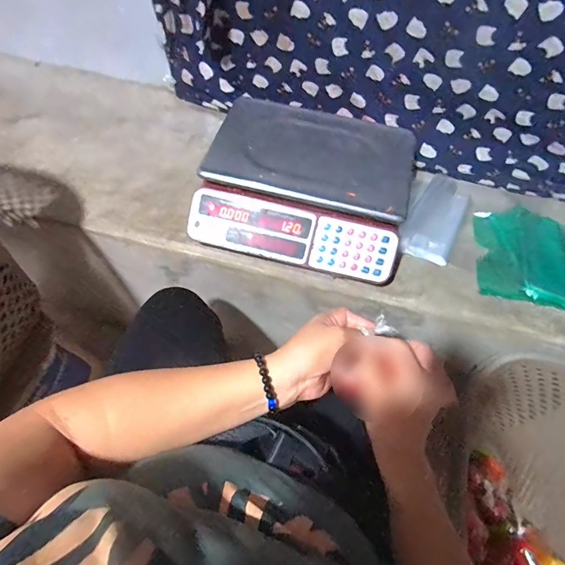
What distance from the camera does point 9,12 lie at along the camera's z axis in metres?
1.147

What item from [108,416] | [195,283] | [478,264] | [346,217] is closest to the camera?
[108,416]

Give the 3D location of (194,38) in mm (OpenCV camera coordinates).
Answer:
(-173, -478, 715)

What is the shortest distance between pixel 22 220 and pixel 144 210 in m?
0.223

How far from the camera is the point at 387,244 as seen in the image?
582 millimetres

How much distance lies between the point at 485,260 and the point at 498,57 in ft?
1.164

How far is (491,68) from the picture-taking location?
65.7 cm

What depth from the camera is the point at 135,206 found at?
684mm

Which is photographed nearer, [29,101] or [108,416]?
[108,416]

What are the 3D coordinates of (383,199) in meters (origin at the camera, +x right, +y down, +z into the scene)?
(0.199, -0.164, 0.719)

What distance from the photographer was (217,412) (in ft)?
1.039

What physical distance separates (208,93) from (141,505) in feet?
2.713

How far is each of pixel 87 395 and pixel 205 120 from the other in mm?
714

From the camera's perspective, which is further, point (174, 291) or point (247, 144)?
point (247, 144)

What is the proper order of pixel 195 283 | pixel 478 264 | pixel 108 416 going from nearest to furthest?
pixel 108 416, pixel 478 264, pixel 195 283

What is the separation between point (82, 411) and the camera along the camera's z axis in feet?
0.949

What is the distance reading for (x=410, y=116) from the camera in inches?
29.62

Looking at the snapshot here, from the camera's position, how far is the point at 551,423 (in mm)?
800

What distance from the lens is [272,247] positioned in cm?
60.8

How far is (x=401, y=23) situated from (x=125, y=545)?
78.5cm

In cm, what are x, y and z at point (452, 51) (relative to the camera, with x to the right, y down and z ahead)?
(30.4, -41.3, 65.3)

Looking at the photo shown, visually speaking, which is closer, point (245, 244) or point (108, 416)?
point (108, 416)

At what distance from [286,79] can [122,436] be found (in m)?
0.723
